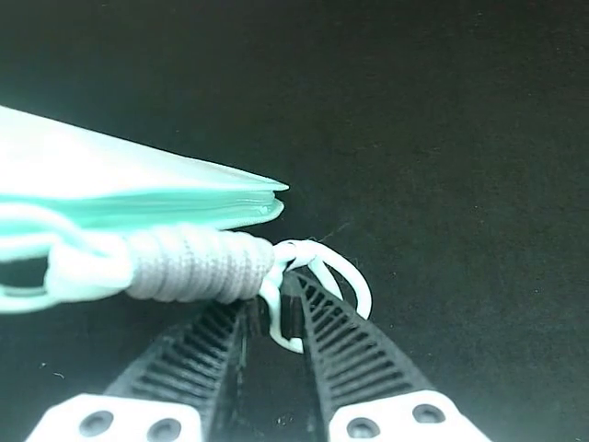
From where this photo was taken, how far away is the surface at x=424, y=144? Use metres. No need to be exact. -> 0.27
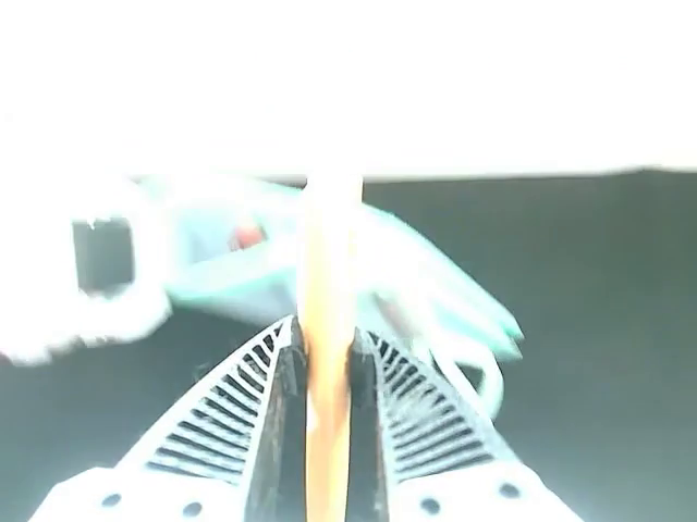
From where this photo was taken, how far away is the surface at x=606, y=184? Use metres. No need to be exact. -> 0.43
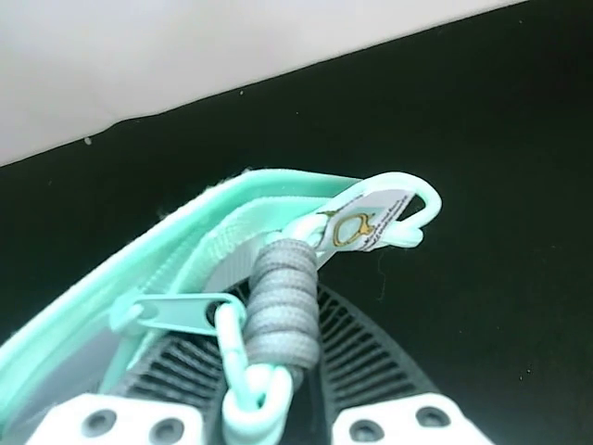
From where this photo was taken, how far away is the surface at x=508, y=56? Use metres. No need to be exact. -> 0.30
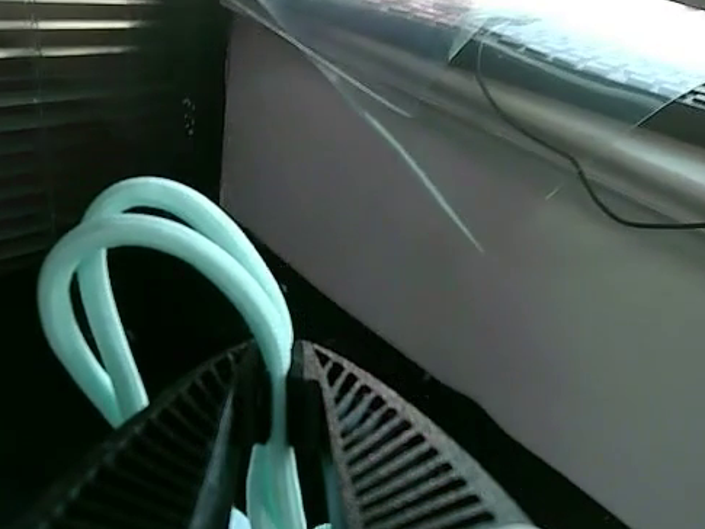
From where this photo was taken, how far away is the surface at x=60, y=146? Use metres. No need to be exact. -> 0.62
